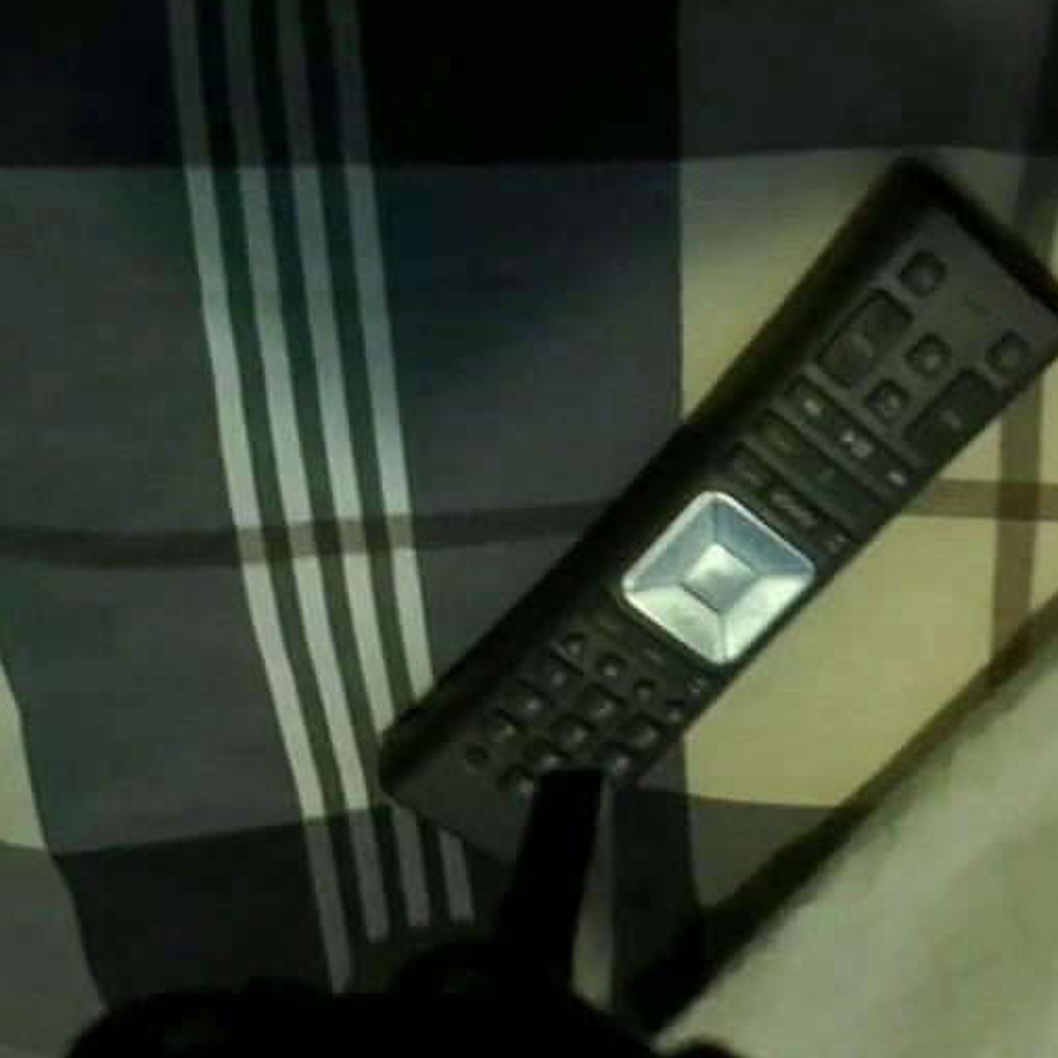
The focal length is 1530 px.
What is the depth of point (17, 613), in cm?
34.4
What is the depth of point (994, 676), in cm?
36.4
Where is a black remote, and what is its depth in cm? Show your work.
Position in the image: (925, 323)
Edges: (424, 816), (1007, 230)
Apparent span = √((1007 − 424)² + (816 − 230)²) = 827 px
Real span ≈ 18.5 cm
Depth = focal length × real span / apparent span = 1530 × 18.5 / 827 = 34.2 cm
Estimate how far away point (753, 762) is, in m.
0.374
